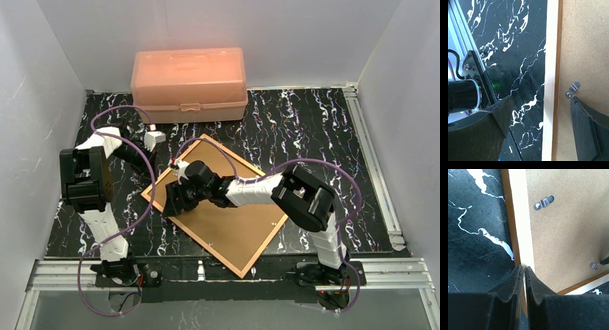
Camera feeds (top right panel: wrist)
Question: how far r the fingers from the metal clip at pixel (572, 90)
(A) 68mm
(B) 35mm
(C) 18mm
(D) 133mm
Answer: B

